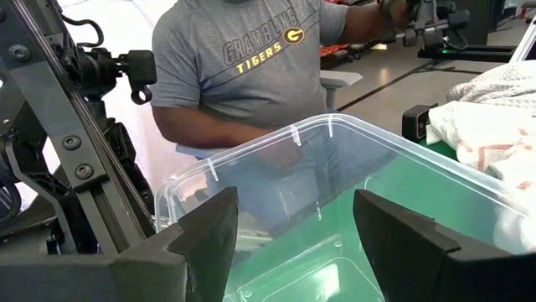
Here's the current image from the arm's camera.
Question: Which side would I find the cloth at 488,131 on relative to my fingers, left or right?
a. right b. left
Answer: a. right

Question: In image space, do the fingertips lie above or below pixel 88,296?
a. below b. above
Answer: b. above

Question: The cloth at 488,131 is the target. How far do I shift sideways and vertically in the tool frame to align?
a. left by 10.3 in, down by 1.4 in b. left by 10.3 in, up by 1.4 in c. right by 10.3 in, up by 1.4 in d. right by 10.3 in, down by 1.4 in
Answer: d. right by 10.3 in, down by 1.4 in

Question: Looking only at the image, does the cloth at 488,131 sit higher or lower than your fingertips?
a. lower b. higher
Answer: b. higher

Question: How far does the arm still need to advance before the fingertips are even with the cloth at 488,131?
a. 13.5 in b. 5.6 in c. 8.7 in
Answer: c. 8.7 in

